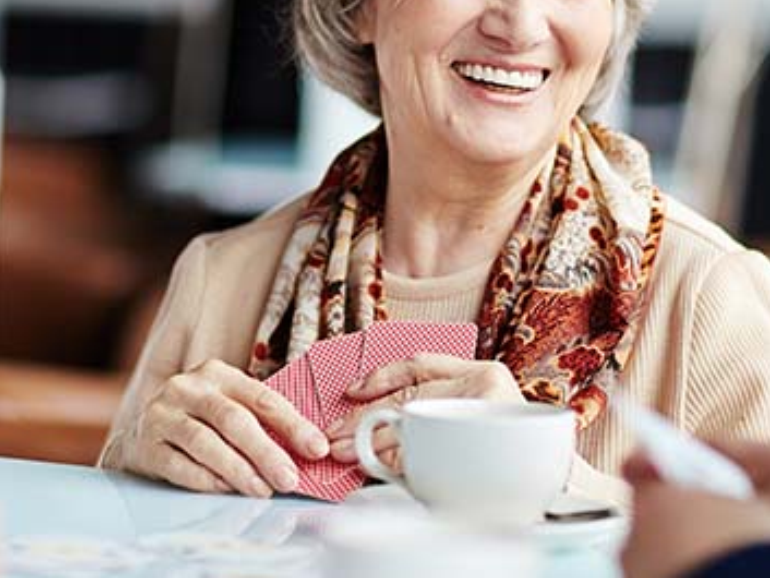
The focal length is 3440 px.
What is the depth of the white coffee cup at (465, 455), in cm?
162.5
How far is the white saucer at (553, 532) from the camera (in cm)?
167.3
